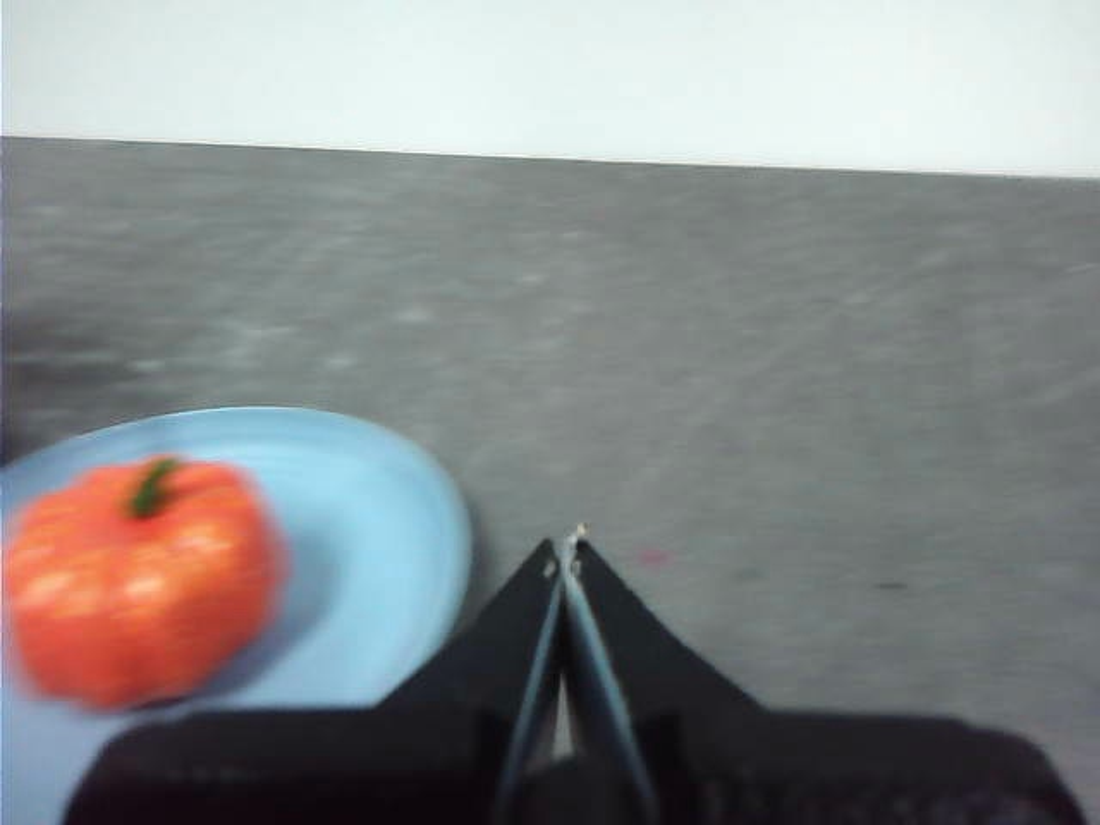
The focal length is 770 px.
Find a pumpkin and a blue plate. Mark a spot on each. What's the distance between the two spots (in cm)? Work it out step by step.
Pumpkin: at (143, 571), depth ≈ 21.8 cm
Blue plate: at (368, 511), depth ≈ 31.3 cm
Difference across the image ≈ 3.9 cm
Depth difference = 31.3 - 21.8 = 9.5 cm
Straight-line distance = sqrt(difference across the image^2 + depth difference^2) = sqrt(3.9^2 + 9.5^2) = 10.3 cm
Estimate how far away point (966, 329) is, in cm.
45.4
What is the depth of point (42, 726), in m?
0.236
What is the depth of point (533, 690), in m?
0.088
